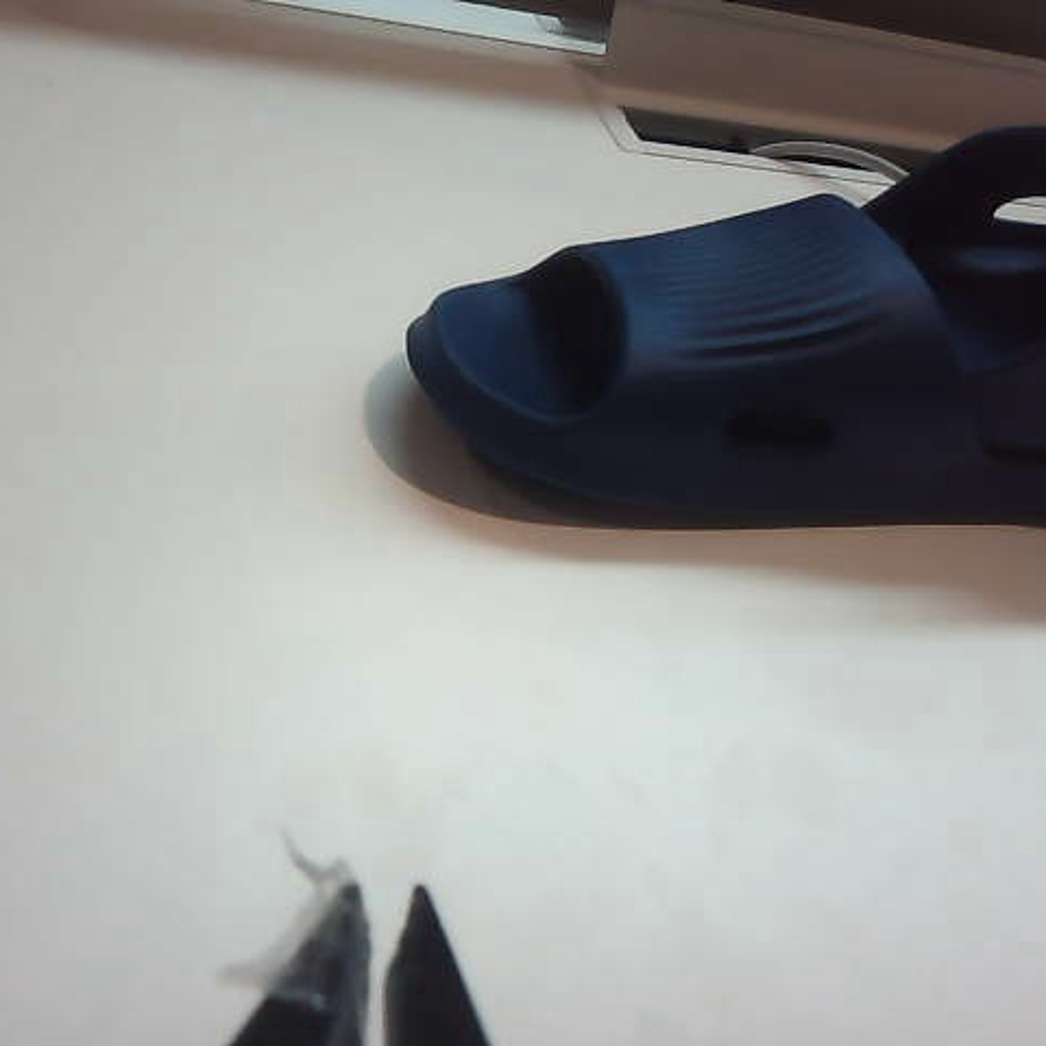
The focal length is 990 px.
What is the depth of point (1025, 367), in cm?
29.0
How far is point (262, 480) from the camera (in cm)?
28.3
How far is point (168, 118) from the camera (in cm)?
45.2
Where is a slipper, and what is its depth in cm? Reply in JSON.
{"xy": [918, 354], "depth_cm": 28.3}
